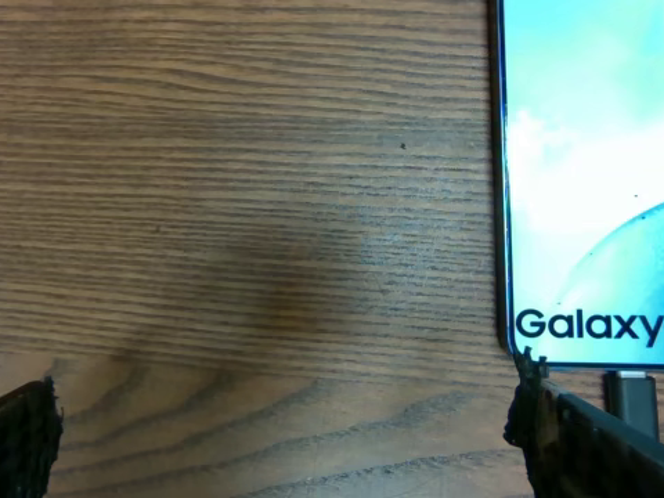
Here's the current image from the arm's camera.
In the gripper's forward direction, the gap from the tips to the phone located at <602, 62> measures 9 cm.
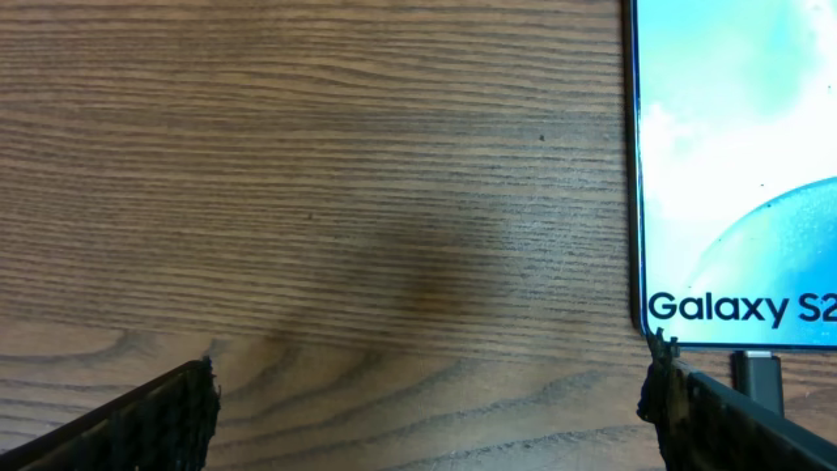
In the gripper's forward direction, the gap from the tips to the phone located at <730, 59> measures 9 cm.
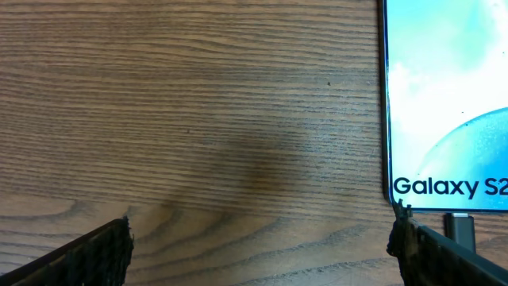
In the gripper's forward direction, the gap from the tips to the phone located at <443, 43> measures 8 cm.
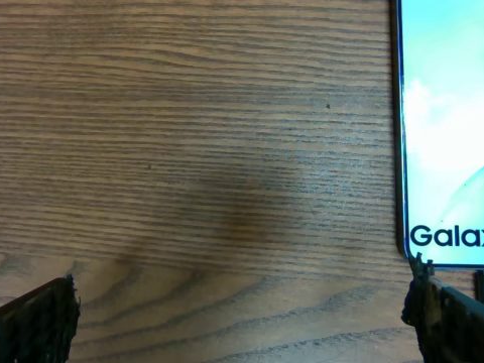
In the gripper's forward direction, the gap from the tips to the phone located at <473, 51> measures 8 cm.
